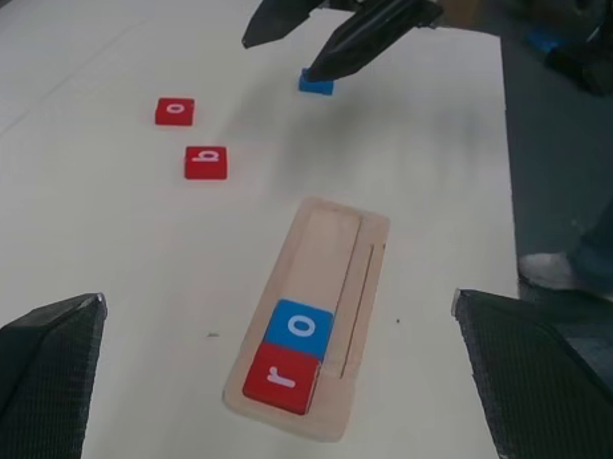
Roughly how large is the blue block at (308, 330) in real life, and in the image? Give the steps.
Real size ≈ 3.5 cm
Endpoints: (271, 318), (330, 338)
Size in pixels = √((330 − 271)² + (338 − 318)²) = 62 px
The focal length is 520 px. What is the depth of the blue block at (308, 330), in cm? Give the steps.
Depth = focal length × real size / size in pixels = 520 × 3.5 / 62 = 29.4 cm
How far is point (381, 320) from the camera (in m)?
0.301
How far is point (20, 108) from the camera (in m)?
0.455
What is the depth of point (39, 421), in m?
0.071
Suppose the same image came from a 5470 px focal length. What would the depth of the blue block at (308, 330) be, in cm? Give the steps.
Depth = focal length × real size / size in pixels = 5470 × 3.5 / 62 = 308.8 cm
